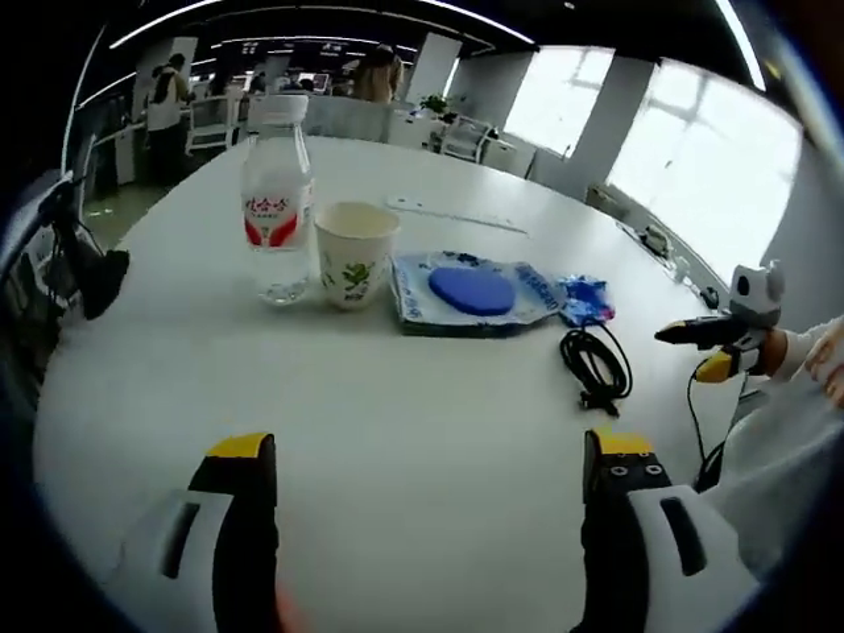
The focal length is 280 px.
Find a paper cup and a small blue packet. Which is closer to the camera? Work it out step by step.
Paper cup: pixel (354, 249), depth: about 20.2 cm
Small blue packet: pixel (583, 301), depth: about 37.8 cm
Comparison: 20.2 < 37.8
Closer: paper cup
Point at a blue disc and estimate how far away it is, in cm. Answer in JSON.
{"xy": [471, 289], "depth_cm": 30.9}
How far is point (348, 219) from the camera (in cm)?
24.0
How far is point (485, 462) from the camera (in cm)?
18.2
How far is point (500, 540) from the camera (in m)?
0.138
